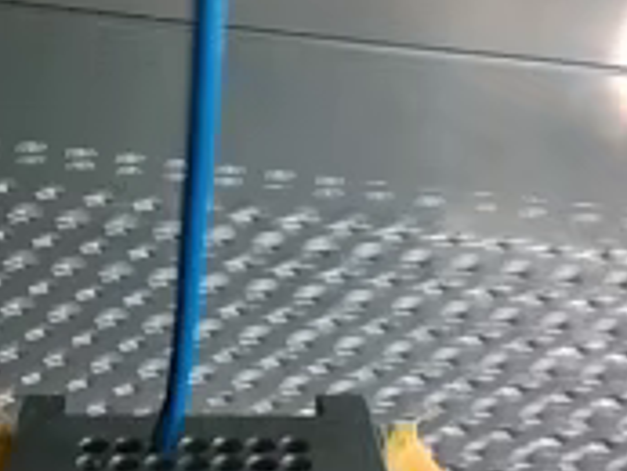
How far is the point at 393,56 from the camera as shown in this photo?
0.428 meters

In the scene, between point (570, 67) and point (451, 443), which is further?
point (451, 443)

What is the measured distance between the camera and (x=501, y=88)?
0.434 metres

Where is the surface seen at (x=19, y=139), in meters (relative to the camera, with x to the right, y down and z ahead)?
(-0.116, -0.039, 0.427)

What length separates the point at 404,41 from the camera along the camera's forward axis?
0.427 metres

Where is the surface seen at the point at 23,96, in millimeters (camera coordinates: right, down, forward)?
(-114, -55, 423)

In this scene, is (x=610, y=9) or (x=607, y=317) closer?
(x=610, y=9)

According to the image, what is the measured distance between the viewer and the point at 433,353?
1.502 feet

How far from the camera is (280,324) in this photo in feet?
1.480

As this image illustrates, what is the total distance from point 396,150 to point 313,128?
3.4 centimetres

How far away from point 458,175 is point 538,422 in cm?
11.1

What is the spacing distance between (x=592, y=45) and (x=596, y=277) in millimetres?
91

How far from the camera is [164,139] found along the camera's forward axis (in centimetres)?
43.0

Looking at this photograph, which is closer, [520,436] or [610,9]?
[610,9]

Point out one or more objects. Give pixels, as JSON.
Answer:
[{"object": "cable", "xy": [201, 172]}]

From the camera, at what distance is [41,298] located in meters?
0.442

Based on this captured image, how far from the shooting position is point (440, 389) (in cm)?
46.2

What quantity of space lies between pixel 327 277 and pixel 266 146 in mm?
59
